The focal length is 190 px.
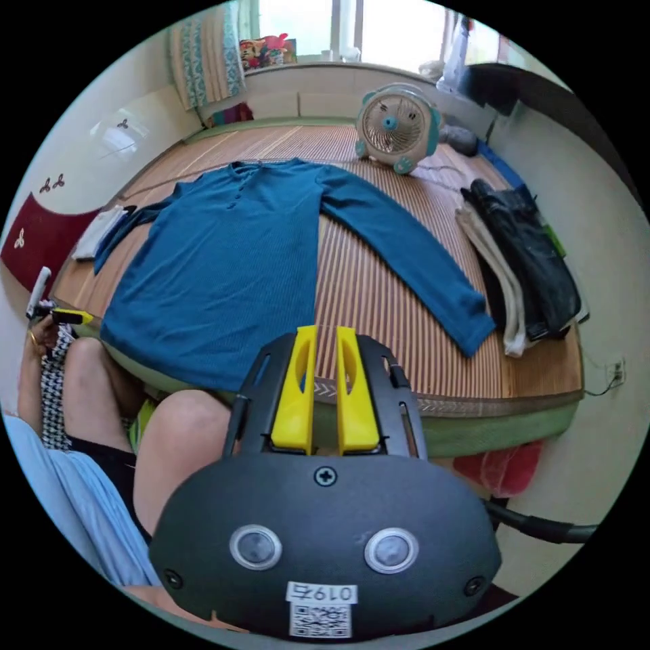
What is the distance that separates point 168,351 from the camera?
28.6 centimetres

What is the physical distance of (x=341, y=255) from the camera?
345 mm

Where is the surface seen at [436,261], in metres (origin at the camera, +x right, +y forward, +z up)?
(0.224, 0.336, 0.143)

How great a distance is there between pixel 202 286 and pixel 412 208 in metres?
0.534

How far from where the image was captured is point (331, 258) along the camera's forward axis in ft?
1.123

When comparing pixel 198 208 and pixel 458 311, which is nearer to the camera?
pixel 458 311

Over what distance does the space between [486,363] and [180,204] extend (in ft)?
2.930

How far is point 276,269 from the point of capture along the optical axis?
0.334m

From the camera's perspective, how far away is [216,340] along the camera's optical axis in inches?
11.53

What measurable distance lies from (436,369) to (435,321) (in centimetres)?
8.3

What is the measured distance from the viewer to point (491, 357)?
28.2cm

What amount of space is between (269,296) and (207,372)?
16.8cm

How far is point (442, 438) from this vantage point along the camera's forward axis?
25.7cm

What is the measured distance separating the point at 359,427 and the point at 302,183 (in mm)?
575

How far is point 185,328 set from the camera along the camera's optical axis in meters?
0.300

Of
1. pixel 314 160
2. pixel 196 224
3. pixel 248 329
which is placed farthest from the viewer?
pixel 314 160

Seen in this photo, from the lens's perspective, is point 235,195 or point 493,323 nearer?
point 493,323

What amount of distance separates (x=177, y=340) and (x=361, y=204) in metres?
0.495

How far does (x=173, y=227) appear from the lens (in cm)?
38.1

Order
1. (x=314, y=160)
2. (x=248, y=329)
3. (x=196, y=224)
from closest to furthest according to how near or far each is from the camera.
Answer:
(x=248, y=329), (x=196, y=224), (x=314, y=160)

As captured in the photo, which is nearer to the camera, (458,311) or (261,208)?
(458,311)

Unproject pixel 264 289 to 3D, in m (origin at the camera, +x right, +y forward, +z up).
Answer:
(-0.112, 0.322, 0.073)

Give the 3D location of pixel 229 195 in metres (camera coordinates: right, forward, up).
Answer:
(-0.278, 0.418, 0.385)
